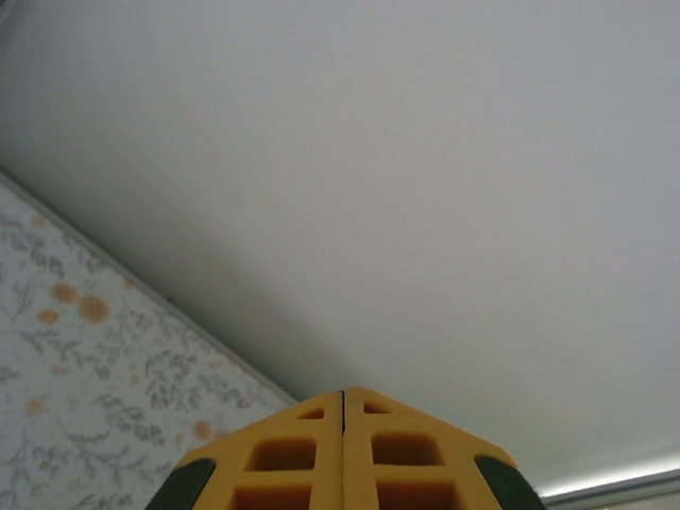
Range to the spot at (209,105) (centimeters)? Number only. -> 49.3
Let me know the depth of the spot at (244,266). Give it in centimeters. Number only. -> 61.7
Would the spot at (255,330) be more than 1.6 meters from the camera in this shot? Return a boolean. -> false
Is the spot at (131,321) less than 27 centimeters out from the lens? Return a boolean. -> false
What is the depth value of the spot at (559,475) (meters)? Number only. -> 0.830
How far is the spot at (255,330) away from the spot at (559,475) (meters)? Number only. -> 0.676
